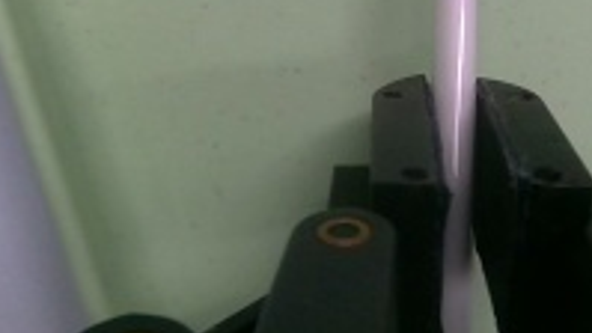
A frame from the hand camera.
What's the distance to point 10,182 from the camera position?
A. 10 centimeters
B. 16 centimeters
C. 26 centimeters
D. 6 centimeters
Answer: A. 10 centimeters
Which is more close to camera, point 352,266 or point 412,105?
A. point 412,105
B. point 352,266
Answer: B. point 352,266
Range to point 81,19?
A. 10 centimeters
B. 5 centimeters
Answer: A. 10 centimeters
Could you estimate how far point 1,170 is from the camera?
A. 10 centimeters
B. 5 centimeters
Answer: A. 10 centimeters
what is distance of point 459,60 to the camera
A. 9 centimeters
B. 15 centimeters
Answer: A. 9 centimeters
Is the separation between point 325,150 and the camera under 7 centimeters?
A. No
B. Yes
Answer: A. No
